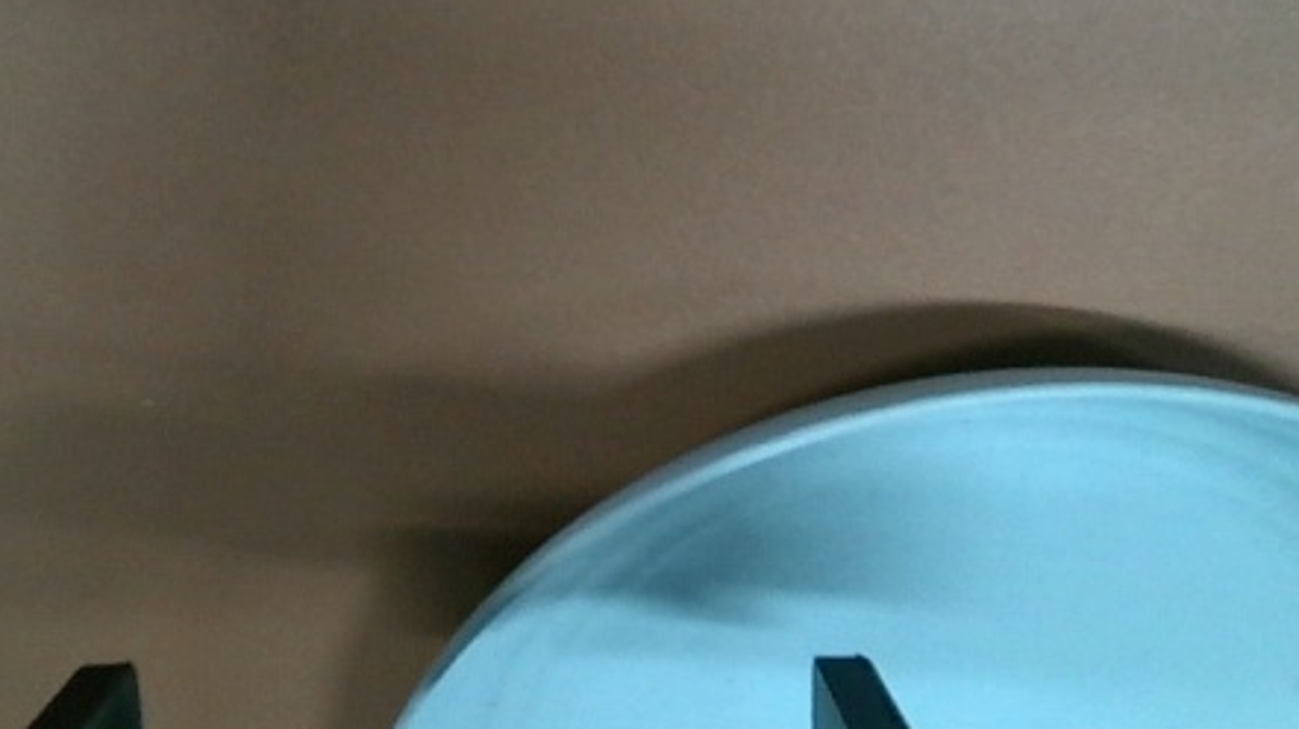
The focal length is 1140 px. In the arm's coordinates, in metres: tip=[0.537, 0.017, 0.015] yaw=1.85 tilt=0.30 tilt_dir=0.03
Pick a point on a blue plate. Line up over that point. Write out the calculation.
Blue plate: pixel (991, 668)
Where the gripper would land: (490, 626)
Gap right in the image ≈ 0.079 m
Gap up in the image ≈ -0.011 m
Image right, in the arm's axes = (cos(yaw), sin(yaw)) = (cos(1.85), sin(1.85)) = (-0.276, 0.961)
Image up, in the arm's axes = (-sin(yaw), cos(yaw)) = (-0.961, -0.276)
Move = gap right * image right + gap up * image up = 0.079 * (-0.276, 0.961) + (-0.011) * (-0.961, -0.276) = (-0.011, 0.079) m
Goal = tip + move = (0.537, 0.017) + (-0.011, 0.079) = (0.526, 0.096) m
Length of the move = sqrt((-0.011)^2 + 0.079^2) = 0.080 m
Lined up before the move (within 0.02 m)? 0.080 >= 0.02, so no
